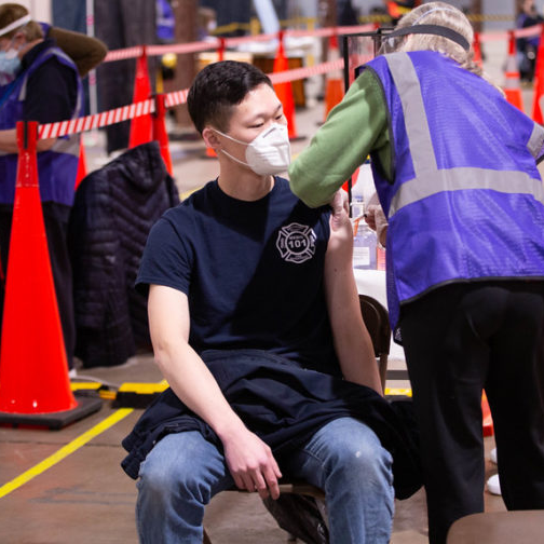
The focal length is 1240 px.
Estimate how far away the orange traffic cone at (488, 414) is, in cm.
478.5
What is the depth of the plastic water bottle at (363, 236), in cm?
441.4
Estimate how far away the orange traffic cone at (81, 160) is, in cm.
775.0
